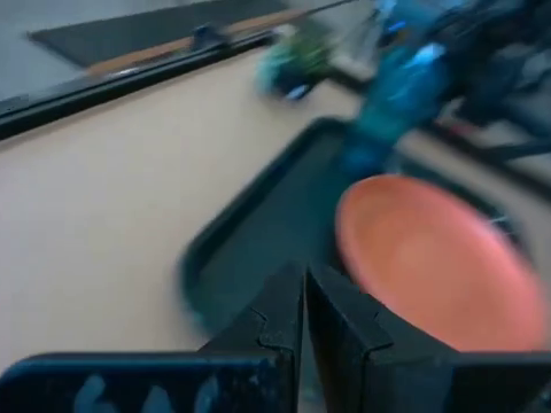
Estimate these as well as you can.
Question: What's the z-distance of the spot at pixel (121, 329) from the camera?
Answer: 29.1 cm.

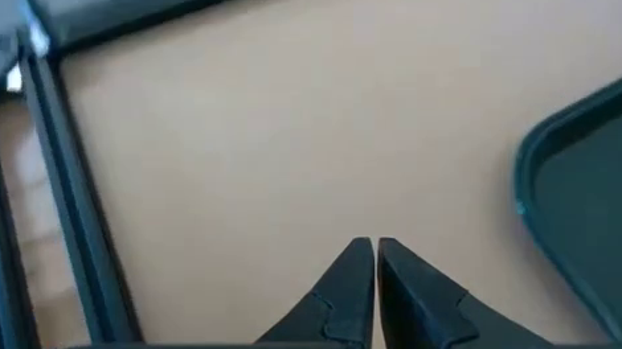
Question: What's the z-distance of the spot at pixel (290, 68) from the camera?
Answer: 32.4 cm.

